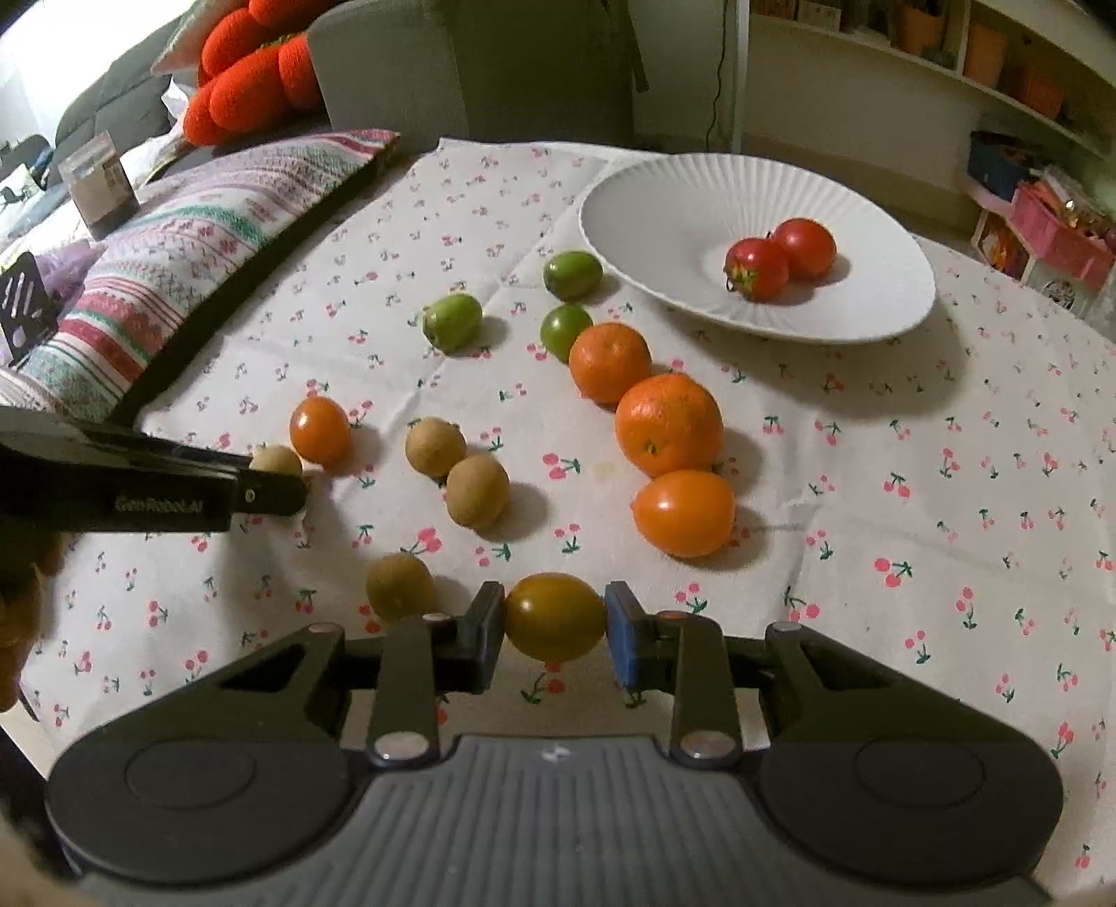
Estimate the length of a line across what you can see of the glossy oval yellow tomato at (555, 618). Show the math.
Actual span ≈ 2.6 cm
Edges: (555, 572), (555, 667)
Span in the image = 667 - 572 = 95 px
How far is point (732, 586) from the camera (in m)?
0.184
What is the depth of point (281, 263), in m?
0.361
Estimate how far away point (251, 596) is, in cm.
19.6
